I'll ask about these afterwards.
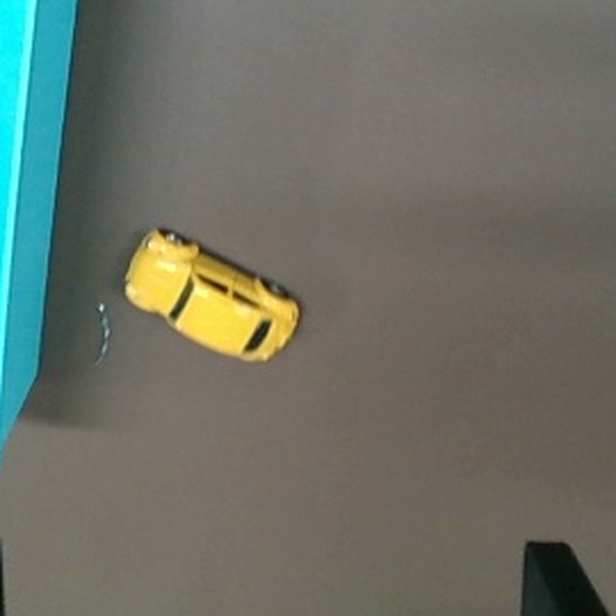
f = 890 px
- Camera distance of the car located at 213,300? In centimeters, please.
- 51.8 cm.
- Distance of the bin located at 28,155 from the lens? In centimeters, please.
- 45.2 cm.
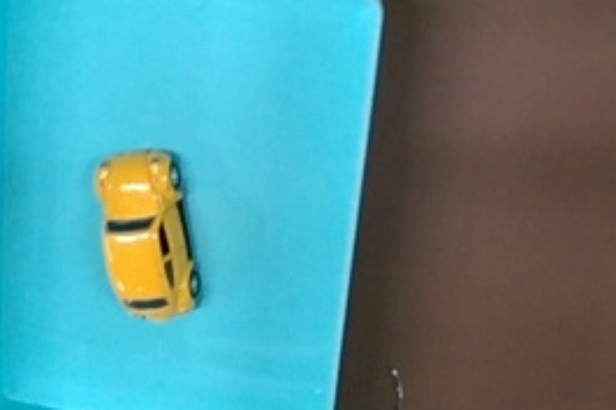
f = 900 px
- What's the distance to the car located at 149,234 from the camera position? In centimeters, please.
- 51.7 cm.
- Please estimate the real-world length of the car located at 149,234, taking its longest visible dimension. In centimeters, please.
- 10.3 cm.
